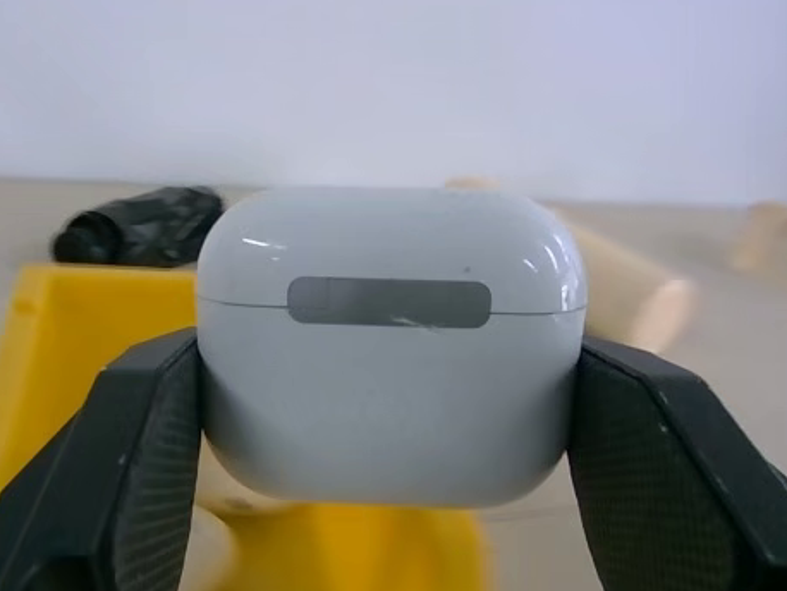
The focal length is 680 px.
[request] Do you know how wide the white case at pixel <390, 334> is? [cm]
[reply] ~5.0 cm
[request] What depth does the camera see the white case at pixel <390, 334> at? [cm]
[reply] ~8.5 cm
